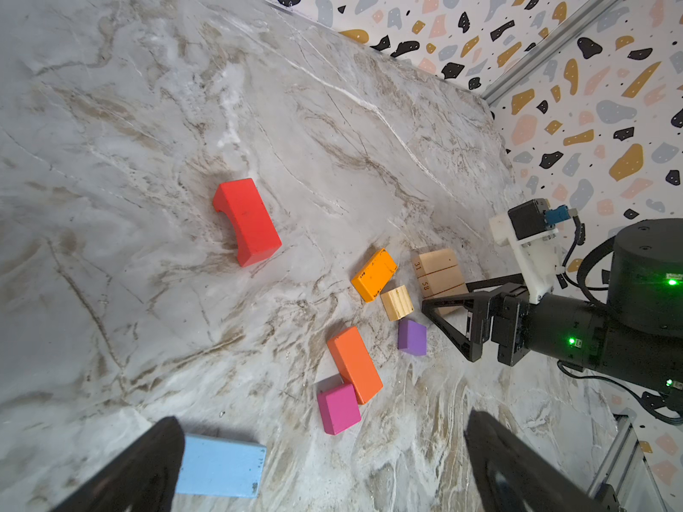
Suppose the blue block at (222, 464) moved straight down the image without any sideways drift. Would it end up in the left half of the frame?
Yes.

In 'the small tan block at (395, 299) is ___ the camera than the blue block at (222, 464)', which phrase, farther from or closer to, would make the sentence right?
Farther from.

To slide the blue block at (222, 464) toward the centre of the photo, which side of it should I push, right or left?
Left.

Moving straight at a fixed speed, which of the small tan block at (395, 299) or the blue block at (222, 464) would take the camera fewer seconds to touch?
The blue block.

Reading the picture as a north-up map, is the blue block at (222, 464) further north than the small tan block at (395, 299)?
No.

